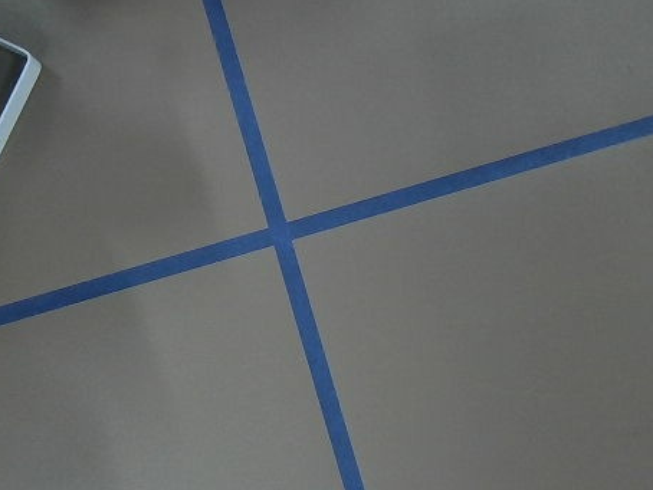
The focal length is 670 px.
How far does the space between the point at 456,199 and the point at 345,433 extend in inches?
5.41

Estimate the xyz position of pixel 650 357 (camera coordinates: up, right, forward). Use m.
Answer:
(-0.059, 0.171, 0.355)

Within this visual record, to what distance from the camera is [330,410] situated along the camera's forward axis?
0.35m

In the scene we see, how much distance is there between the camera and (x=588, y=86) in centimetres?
36.7

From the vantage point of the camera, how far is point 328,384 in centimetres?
35.0

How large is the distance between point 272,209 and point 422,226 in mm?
80

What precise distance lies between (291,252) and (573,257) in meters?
0.15

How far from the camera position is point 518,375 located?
1.157ft

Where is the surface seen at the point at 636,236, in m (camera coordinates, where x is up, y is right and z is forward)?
(0.004, 0.164, 0.360)

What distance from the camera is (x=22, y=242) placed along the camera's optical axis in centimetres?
35.3

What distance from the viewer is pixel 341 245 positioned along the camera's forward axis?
357 mm

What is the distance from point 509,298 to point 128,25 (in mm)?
252

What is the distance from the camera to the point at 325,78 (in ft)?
1.20

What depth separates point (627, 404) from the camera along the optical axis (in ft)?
1.16

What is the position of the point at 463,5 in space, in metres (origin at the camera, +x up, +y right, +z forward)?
(0.129, 0.074, 0.369)

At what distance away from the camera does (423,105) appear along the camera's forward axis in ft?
1.20

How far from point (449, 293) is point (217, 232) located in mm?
127

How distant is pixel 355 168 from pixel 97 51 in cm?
15.3
